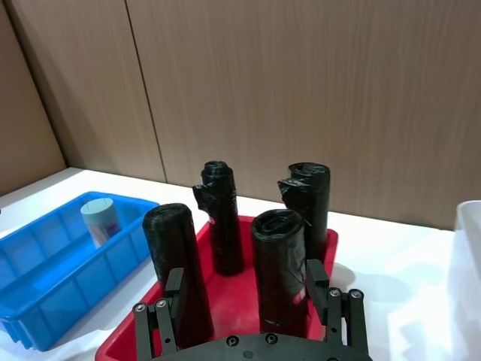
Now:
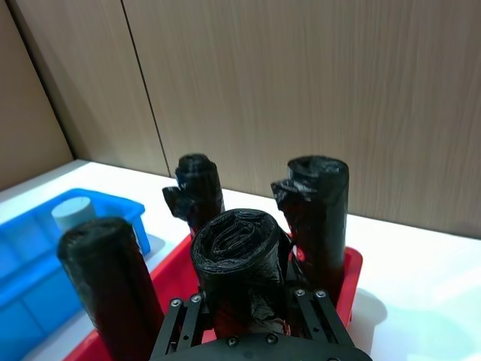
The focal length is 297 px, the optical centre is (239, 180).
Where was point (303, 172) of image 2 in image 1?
[300, 173]
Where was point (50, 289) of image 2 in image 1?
[94, 270]
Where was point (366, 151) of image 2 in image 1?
[337, 160]
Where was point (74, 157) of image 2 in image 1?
[66, 165]
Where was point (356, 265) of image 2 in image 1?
[334, 241]
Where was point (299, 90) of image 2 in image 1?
[285, 112]
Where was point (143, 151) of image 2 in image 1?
[141, 159]
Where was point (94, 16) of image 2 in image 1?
[103, 40]
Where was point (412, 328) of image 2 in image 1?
[373, 285]
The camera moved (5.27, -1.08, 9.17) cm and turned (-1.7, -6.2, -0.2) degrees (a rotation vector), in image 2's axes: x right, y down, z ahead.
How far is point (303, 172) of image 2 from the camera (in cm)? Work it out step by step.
Same point in image 1: (300, 173)
Lens distortion: small
Corrected for the turn = (300, 173) rotated by (1.7, 6.2, 0.2) degrees = (335, 164)
Shift in x = 335 - 303 = 32 px
Pixels from centre = 335 - 239 = 96 px
Depth = (focal length * move right - pixels from centre * move ahead) / shift = (297 * 5.27 - 96 * 9.17) / 32 = (1565.19 - 880.32) / 32 = 684.87 / 32 = 21.4 cm
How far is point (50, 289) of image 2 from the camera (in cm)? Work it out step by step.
Same point in image 1: (94, 270)
Lens distortion: small
Corrected for the turn = (94, 270) rotated by (1.7, 6.2, 0.2) degrees = (133, 256)
Shift in x = 133 - 50 = 83 px
Pixels from centre = 133 - 239 = -106 px
Depth = (focal length * move right - pixels from centre * move ahead) / shift = (297 * 5.27 - (-106) * 9.17) / 83 = (1565.19 - (-972.02)) / 83 = 2537.21 / 83 = 30.6 cm
